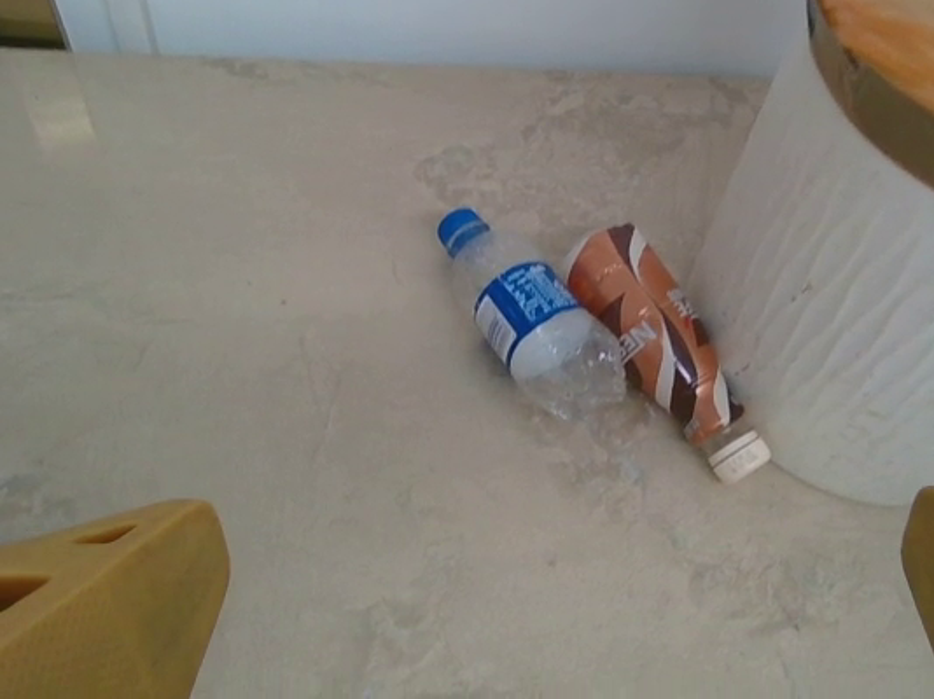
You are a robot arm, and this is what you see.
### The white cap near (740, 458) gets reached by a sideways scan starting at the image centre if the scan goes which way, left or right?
Right.

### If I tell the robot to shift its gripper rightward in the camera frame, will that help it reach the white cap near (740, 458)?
Yes.

